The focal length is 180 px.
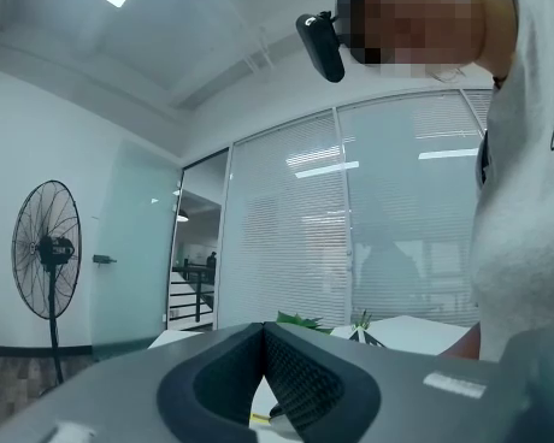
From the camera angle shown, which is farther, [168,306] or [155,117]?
[155,117]

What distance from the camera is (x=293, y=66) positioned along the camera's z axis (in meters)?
1.80

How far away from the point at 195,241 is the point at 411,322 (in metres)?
2.06

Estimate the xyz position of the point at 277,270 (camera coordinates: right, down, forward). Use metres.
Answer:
(0.006, 0.361, 1.310)

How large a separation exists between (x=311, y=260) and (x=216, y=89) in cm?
278.3

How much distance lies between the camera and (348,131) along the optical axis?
1.31 m

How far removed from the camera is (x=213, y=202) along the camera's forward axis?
1.92 meters

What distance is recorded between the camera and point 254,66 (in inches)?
67.25

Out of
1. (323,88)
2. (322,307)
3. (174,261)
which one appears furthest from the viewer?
(174,261)

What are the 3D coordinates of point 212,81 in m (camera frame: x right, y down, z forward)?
(-0.902, -2.056, 2.200)

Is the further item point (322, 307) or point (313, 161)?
point (313, 161)

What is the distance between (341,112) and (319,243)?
1.11 metres

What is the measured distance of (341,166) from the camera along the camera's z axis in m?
1.28

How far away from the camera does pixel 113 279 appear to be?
4.612 ft

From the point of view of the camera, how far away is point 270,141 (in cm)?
165.9

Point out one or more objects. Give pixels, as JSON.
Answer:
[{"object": "fan", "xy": [47, 248]}]

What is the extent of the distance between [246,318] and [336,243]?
91.2 cm

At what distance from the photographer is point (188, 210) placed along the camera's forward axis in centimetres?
215.0
